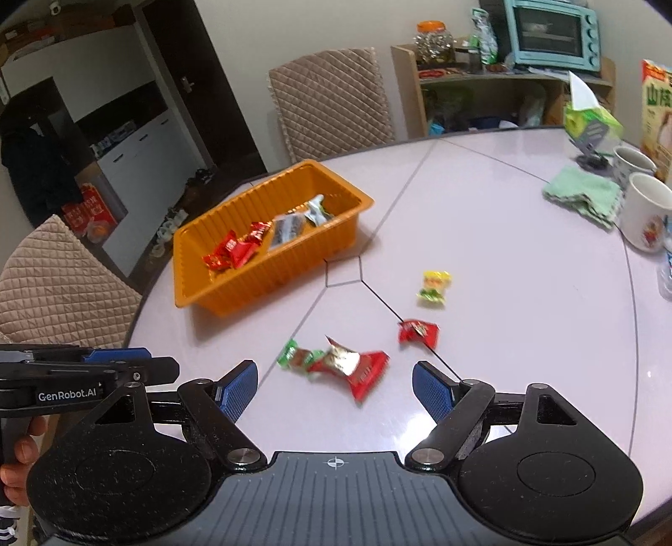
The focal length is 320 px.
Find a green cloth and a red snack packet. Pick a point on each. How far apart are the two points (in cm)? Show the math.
Green cloth: pixel (593, 196), depth: about 32.5 cm
Red snack packet: pixel (411, 330), depth: about 29.7 cm
Difference in the image plane: about 34.8 cm
Depth difference = 32.5 - 29.7 = 2.8 cm
Distance = sqrt(difference in the image plane^2 + depth difference^2) = sqrt(34.8^2 + 2.8^2) = 34.9 cm
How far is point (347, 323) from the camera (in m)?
0.346
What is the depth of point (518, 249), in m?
0.343
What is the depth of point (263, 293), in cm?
41.1
